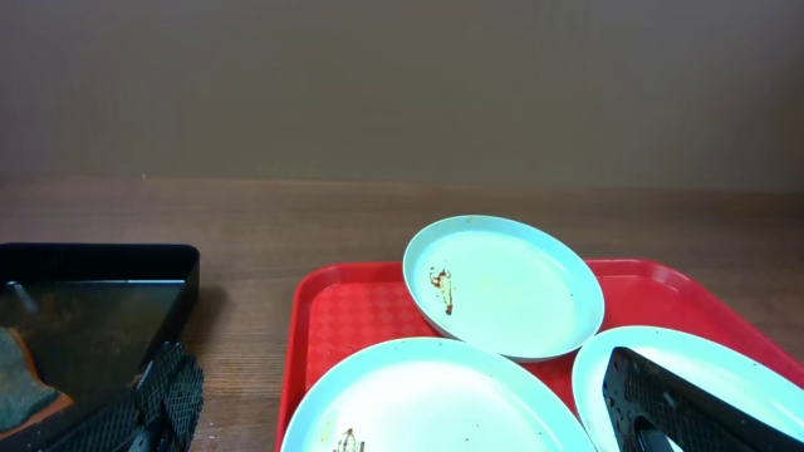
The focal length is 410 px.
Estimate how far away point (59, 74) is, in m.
0.499
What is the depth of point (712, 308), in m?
0.392
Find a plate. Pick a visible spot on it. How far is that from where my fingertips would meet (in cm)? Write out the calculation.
Where the fingertips would meet: at (399, 371), depth ≈ 9.5 cm
Plate: at (504, 288), depth ≈ 39.6 cm
Ahead = object depth − fingertip depth = 39.6 − 9.5 = 30.1 cm
Right of the fingertips ≈ 9.9 cm
Down from the fingertips ≈ 2.5 cm
Straight-line distance = √(ahead² + right² + down²) = √(30.1² + 9.9² + 2.5²) = 31.8 cm
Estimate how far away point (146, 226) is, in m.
0.464
